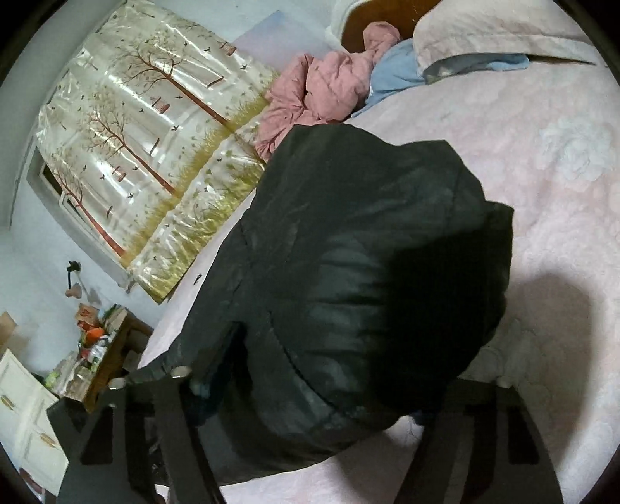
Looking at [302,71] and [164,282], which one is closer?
[302,71]

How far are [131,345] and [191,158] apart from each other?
149.4 centimetres

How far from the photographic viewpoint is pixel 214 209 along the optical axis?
1.28m

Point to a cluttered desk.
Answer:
(97,349)

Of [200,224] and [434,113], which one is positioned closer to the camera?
[434,113]

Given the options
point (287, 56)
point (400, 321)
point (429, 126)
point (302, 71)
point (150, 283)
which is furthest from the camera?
point (150, 283)

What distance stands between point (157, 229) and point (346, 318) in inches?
58.44

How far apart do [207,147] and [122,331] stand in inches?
54.67

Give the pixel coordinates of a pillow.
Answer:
(484, 35)

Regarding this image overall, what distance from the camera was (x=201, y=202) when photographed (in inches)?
49.17

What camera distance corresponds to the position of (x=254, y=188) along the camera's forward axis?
50.09 inches

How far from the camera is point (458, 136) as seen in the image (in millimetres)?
190

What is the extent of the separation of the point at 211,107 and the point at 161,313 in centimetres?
145.1

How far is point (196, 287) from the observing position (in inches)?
30.09

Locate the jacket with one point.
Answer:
(349, 252)

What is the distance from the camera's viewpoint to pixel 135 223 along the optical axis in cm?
114.4

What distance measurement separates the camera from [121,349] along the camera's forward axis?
1.19 meters

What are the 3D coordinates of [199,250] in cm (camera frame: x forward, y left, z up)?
(135.4, 67.2, 7.1)

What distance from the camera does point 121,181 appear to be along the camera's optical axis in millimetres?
1058

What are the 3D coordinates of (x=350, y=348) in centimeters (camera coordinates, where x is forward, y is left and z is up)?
(6.7, -1.2, -2.6)
